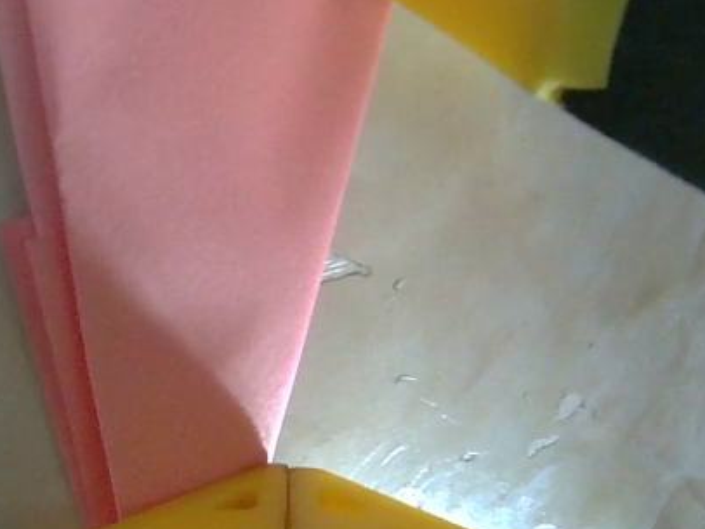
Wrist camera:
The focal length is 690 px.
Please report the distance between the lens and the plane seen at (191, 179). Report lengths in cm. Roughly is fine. 7
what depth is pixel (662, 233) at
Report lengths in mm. 153
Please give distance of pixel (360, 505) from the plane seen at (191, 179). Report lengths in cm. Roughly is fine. 4
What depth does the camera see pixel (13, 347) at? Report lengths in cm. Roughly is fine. 7
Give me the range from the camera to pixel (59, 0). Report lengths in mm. 60
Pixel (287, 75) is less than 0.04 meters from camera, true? no
